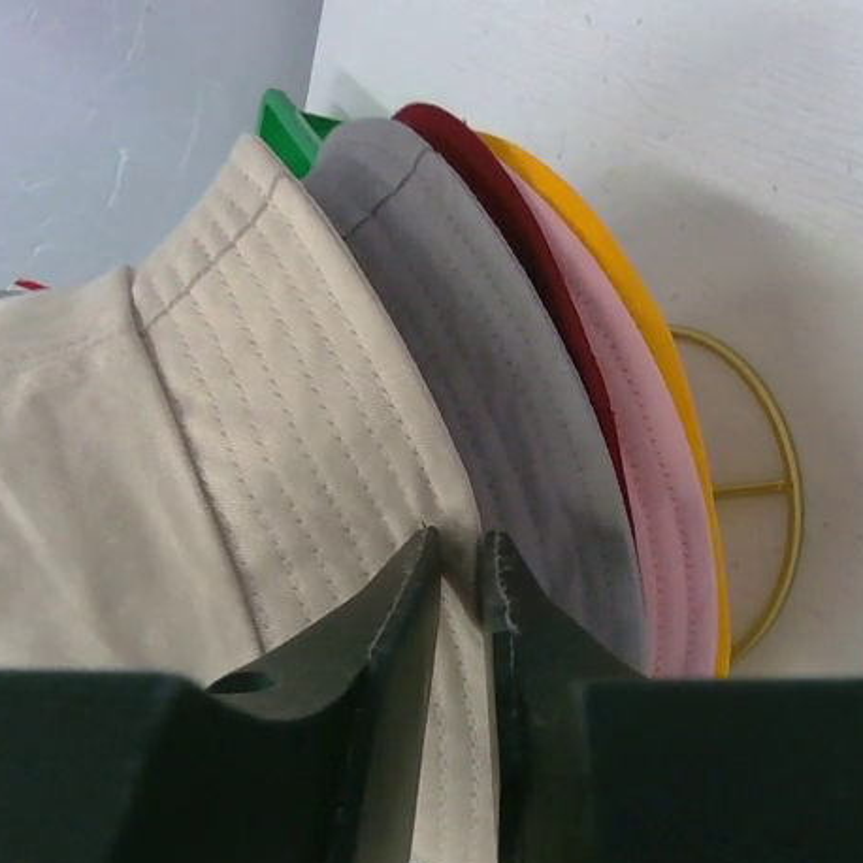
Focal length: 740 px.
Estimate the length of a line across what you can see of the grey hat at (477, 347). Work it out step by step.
Real span: about 14.5 cm
Opposite edges: (359, 121), (644, 665)
Span in the image = sqrt((644 - 359)^2 + (665 - 121)^2) = 614 px
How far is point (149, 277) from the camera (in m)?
0.166
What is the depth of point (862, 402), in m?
0.232
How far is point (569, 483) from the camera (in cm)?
15.3
